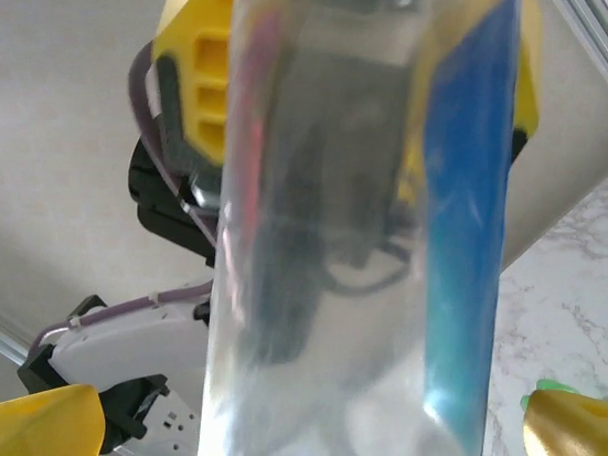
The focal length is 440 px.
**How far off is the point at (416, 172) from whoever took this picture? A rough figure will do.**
67 millimetres

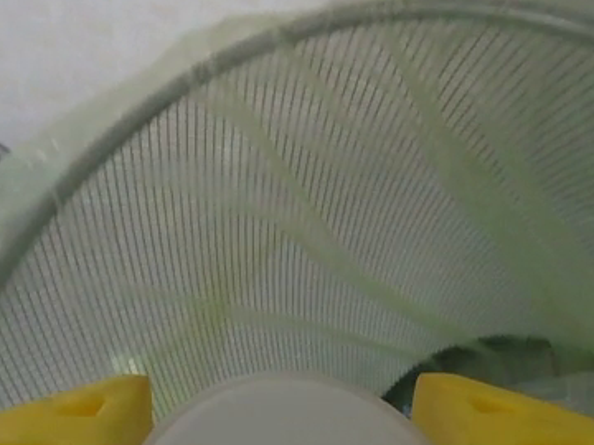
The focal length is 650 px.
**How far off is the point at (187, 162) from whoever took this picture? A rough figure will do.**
211 millimetres

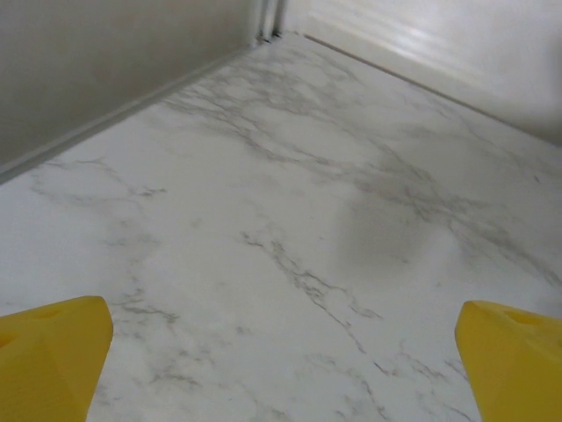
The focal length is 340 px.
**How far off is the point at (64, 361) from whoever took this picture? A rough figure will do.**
77 millimetres

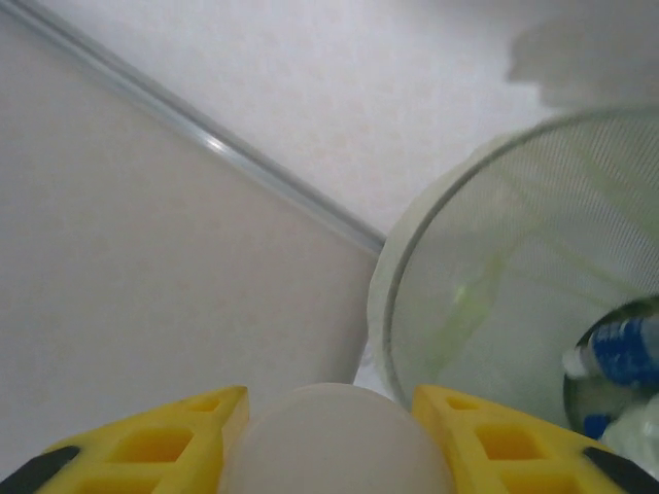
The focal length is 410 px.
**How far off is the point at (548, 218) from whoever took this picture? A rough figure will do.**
349 millimetres

